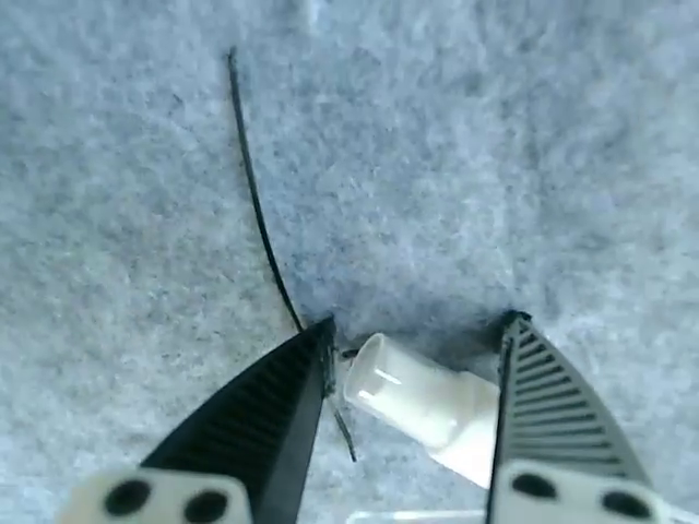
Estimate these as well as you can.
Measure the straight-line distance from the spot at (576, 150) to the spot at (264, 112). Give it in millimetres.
Around 59 millimetres, point to point.
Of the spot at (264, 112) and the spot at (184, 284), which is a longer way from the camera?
My answer is the spot at (184, 284).
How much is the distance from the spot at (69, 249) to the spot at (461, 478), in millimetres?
Straight line: 117 millimetres.
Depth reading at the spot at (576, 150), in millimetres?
92 millimetres or so.
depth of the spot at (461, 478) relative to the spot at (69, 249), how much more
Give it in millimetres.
Estimated 22 millimetres.
